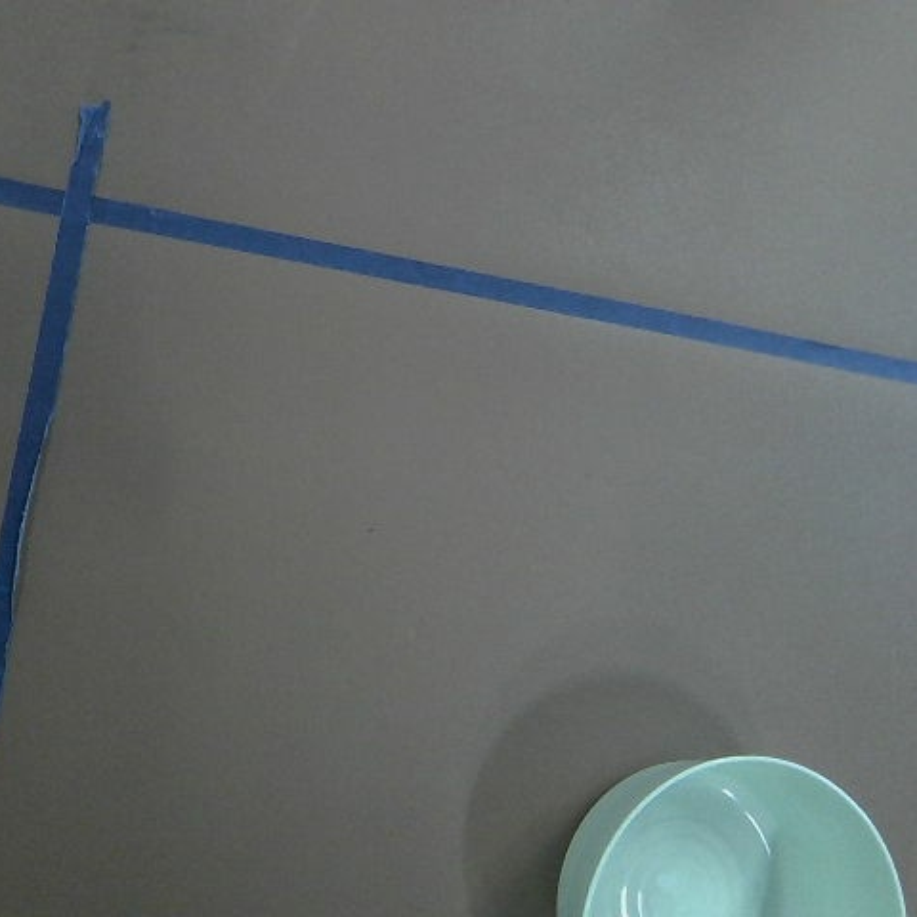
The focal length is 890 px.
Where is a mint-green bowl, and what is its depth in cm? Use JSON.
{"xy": [726, 835], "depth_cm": 33.0}
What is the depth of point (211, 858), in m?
0.295
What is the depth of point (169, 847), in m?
0.292
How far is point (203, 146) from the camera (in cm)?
32.4
